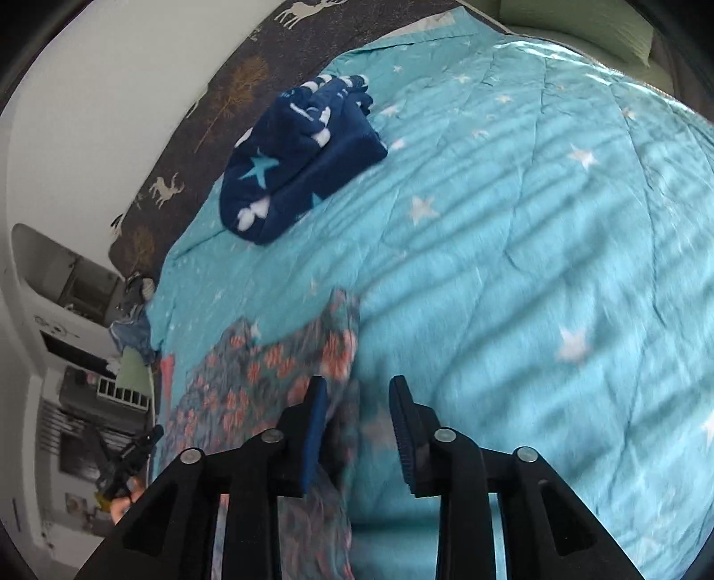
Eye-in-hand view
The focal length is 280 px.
In the depth comparison of the point at x=439, y=256 and the point at x=197, y=351, the closer one is the point at x=439, y=256.
The straight-line distance between the point at x=210, y=228 and the point at x=439, y=256 is 0.810 metres.
The distance between the camera and the point at x=453, y=237 comes out to 0.164 metres.
